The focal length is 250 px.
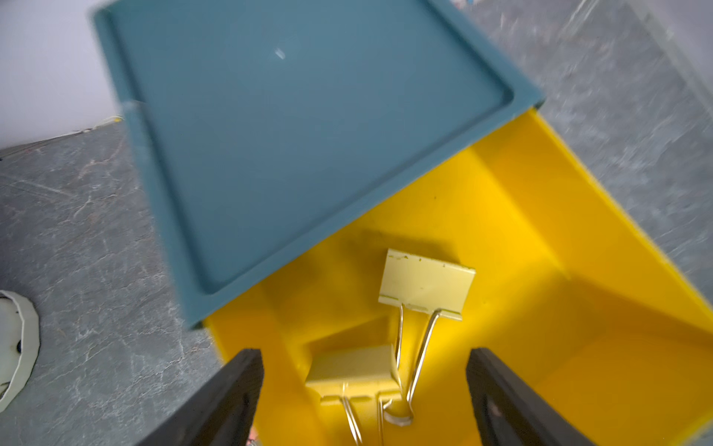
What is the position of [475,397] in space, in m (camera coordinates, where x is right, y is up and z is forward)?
(0.040, -0.057, 0.085)

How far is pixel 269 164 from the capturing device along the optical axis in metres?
0.12

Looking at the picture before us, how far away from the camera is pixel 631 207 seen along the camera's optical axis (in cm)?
31.3

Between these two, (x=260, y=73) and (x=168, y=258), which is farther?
(x=260, y=73)

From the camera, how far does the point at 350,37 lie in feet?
0.46

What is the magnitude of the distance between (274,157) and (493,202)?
0.14 m

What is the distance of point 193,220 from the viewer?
0.397 feet

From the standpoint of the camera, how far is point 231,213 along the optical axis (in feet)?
0.39

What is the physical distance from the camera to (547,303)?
160mm

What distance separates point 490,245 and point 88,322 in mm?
520

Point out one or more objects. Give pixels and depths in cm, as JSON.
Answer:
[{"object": "yellow drawer", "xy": [539, 232], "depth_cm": 16.4}, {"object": "dark-teal cabinet", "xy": [293, 135], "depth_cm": 12.8}]

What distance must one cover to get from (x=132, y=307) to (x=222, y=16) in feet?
1.26

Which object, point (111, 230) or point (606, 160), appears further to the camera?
point (111, 230)

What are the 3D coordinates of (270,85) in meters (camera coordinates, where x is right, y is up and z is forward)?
(-0.049, 0.069, 0.138)

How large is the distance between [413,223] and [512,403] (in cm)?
11.7

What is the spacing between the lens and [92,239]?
0.38 meters

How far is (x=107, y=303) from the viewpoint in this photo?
1.168 ft

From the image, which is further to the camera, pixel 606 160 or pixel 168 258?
pixel 606 160
